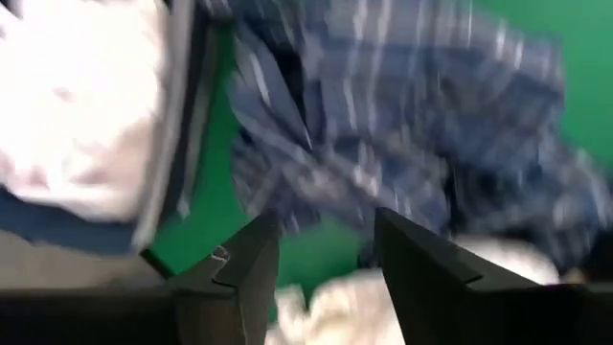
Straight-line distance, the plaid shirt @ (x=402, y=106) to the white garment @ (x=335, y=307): 218 millimeters.
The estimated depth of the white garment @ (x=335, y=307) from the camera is 333 millimeters.
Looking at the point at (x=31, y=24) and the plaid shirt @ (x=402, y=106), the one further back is the point at (x=31, y=24).
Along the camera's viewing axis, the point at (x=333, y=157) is 267 millimeters out.
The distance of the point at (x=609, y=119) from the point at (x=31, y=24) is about 610 millimeters.
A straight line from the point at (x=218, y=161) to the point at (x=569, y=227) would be 375 millimeters long.
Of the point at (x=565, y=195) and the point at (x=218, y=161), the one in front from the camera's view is the point at (x=565, y=195).
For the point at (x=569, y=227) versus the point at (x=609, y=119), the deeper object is the point at (x=609, y=119).
